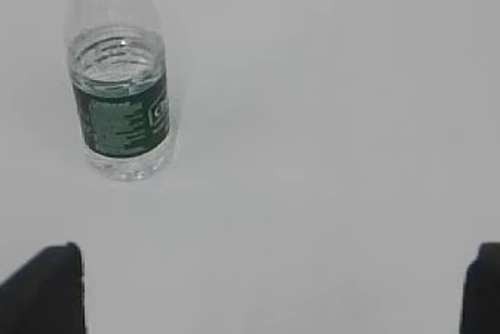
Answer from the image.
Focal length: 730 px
Sharing only one half of the picture, right or left, which half would mostly leave out the bottle @ <114, 40>?
Right
If the image were rotated by two quarter turns, would the bottle @ <114, 40> sit on the right or left?
Right
